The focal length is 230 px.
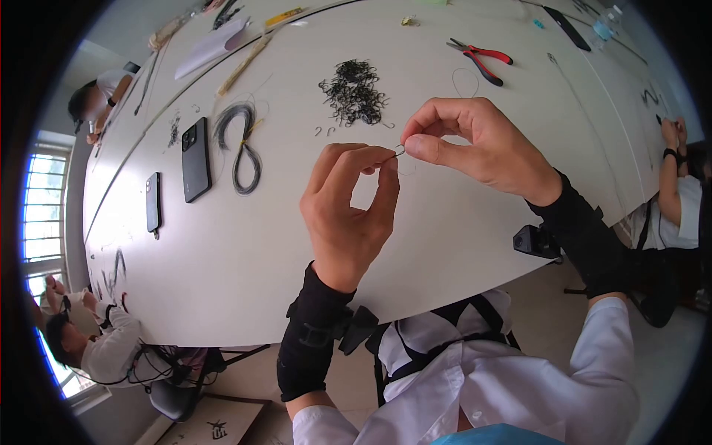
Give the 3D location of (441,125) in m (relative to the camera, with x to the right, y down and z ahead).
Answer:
(0.065, -0.101, 0.186)

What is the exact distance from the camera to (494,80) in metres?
0.26

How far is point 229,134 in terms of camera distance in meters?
0.31

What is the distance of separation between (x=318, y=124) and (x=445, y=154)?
217 mm

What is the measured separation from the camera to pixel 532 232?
211mm

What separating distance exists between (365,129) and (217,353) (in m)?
1.02

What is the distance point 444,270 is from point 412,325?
0.20 metres

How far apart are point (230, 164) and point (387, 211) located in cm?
29.5

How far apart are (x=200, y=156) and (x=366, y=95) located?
1.022 ft

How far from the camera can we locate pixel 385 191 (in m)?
0.19

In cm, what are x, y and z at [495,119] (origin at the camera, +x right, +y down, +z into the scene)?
(9.7, -8.9, 14.0)

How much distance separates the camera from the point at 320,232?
0.17 meters

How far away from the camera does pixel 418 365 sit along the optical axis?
38.2 centimetres

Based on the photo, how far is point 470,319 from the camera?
0.42m

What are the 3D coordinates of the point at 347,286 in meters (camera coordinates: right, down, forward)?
(-0.022, 0.050, 0.212)

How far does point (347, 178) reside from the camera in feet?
0.53

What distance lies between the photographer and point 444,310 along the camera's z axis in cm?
43.2

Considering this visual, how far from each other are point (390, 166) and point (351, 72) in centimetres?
22.6
